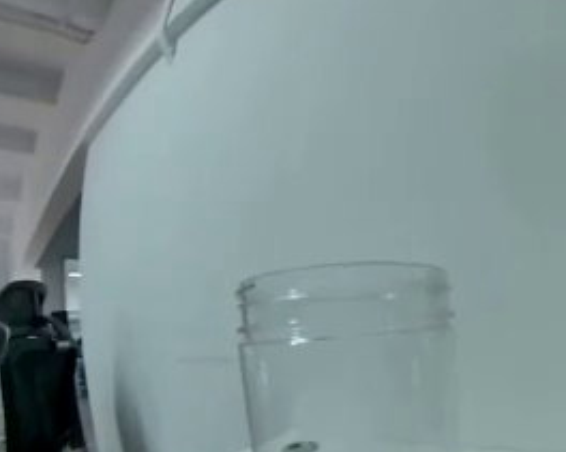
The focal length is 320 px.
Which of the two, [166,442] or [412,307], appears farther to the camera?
[166,442]

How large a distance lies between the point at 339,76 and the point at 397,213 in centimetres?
33.5

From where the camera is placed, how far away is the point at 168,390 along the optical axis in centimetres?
97.2

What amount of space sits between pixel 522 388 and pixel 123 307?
1.379m

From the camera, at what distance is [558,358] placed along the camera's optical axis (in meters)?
0.292

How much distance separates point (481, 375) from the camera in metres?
0.360

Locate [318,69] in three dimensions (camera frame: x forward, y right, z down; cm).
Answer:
(72.6, 6.3, -34.1)

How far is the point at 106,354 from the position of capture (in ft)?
4.705

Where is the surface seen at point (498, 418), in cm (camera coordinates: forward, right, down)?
(32.4, 29.5, 25.6)

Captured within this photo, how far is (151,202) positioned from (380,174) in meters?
0.888

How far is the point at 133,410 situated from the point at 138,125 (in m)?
1.156

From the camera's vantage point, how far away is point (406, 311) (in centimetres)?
8.0

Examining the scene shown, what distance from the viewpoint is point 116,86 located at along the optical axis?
5.456 ft

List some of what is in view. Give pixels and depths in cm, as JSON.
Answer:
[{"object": "cup", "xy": [346, 414], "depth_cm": 7.8}]

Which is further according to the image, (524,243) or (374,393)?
(524,243)

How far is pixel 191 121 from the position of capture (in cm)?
108.0

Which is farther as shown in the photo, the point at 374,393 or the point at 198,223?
the point at 198,223

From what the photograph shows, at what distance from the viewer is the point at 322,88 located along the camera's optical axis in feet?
2.303
